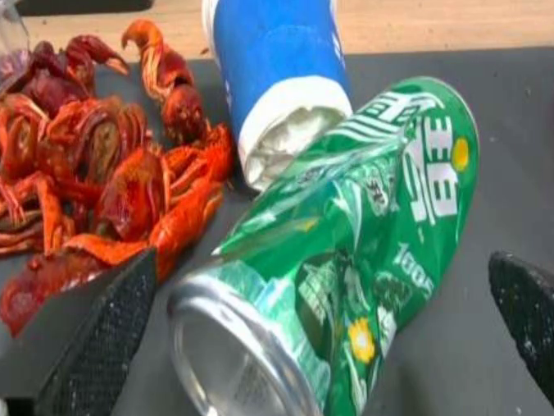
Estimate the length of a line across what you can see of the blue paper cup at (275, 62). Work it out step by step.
True size ≈ 7.2 cm
Opposite edges: (220, 70), (343, 54)
Apparent size = √((343 − 220)² + (70 − 54)²) = 124 px
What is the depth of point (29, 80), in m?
0.259
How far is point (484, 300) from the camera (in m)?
0.173
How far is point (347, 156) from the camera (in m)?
0.142
